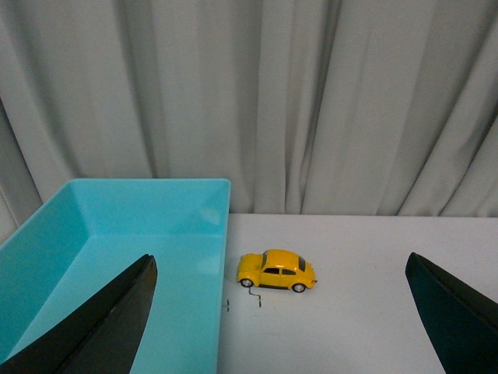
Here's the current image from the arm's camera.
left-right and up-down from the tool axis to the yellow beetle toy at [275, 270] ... right: 26 millimeters, then down: 214 millimeters
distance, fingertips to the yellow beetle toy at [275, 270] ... 304 millimeters
